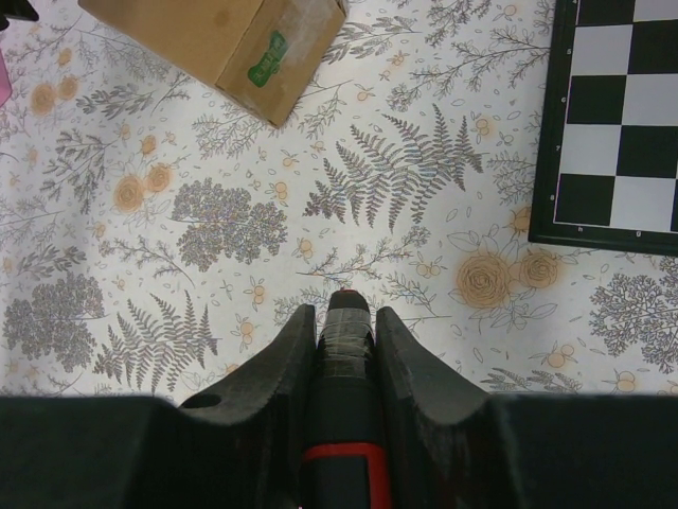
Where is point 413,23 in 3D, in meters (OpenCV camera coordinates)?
(0.064, -0.196, 0.389)

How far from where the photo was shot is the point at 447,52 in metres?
0.377

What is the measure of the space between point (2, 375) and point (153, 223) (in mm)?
269

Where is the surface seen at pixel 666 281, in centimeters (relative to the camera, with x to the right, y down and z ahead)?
(22.8, 1.9, 31.0)

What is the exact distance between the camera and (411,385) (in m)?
0.085

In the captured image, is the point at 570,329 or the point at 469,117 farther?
the point at 469,117

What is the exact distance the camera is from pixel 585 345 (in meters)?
0.324

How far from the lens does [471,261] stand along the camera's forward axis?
14.05 inches

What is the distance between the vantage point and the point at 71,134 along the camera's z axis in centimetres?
52.0

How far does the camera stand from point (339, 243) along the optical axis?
0.397 metres

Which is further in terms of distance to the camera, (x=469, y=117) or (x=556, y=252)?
(x=469, y=117)

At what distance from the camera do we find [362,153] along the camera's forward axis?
1.298 feet

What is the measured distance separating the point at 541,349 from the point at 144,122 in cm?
43.7

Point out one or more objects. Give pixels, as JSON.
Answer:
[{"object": "red band", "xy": [378, 475]}]

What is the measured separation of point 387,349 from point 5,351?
1.912 feet

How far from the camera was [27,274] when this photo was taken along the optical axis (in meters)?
0.528

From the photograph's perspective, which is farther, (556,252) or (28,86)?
(28,86)

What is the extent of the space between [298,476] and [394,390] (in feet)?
0.096
